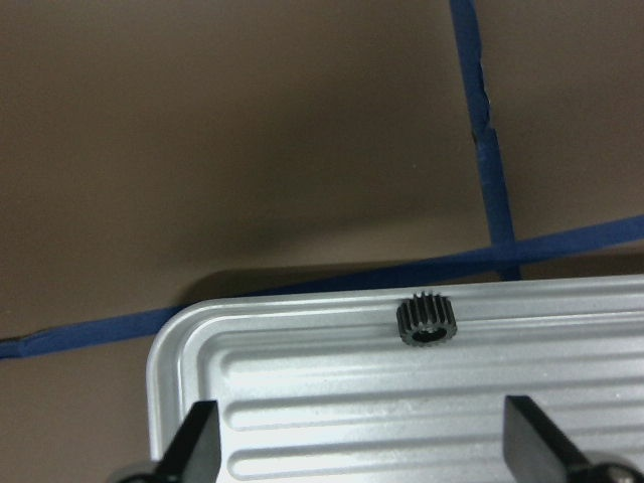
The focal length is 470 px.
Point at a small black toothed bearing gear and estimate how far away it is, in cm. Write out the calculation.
Pixel: (426, 316)
Edge pixels: (398, 326), (452, 312)
Apparent size = √((452 - 398)² + (326 - 312)²) = 56 px
True size ≈ 2.1 cm
Depth = focal length · true size / apparent size = 470 · 2.1 / 56 = 17.6 cm
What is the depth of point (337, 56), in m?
0.19
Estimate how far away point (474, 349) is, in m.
0.19
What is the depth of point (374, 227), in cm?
19.3
